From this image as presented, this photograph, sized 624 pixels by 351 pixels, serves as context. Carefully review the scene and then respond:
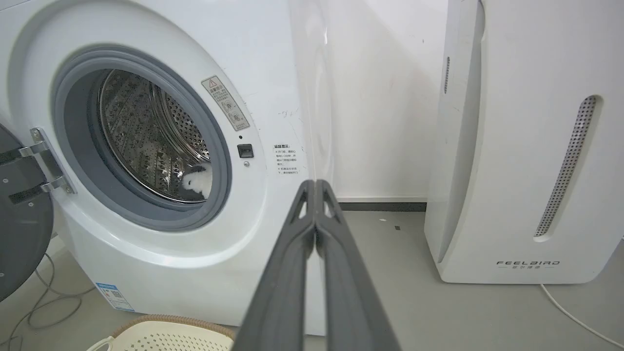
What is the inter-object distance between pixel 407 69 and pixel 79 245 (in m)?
0.983

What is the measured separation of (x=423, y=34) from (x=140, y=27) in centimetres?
70.0

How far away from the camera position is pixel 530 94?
1.287 feet

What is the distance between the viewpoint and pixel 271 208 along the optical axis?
1.273 feet

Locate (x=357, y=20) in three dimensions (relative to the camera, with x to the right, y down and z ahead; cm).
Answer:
(13.6, -45.0, 69.1)

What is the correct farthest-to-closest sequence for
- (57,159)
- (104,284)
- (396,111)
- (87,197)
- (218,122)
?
(396,111)
(104,284)
(87,197)
(57,159)
(218,122)

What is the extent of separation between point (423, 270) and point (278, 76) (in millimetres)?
689

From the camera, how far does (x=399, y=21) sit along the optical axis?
676mm

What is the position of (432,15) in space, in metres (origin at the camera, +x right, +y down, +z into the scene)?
(0.343, -0.446, 0.657)

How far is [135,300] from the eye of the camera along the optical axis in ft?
1.984

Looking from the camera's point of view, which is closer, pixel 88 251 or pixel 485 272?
pixel 88 251

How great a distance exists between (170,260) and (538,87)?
2.533 feet

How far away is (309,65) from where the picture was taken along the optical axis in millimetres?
368

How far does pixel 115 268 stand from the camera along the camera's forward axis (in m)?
0.547

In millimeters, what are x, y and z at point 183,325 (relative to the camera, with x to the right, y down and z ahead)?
(-260, 311, 479)

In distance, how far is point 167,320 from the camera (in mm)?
483

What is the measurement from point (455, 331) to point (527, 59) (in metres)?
0.582

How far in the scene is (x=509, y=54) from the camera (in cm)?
37.6

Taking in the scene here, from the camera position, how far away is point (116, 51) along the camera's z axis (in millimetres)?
330

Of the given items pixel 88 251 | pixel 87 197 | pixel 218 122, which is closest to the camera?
pixel 218 122

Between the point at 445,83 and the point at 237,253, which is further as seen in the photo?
the point at 445,83

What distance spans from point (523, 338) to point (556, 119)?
480 mm

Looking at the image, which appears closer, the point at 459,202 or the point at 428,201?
the point at 459,202
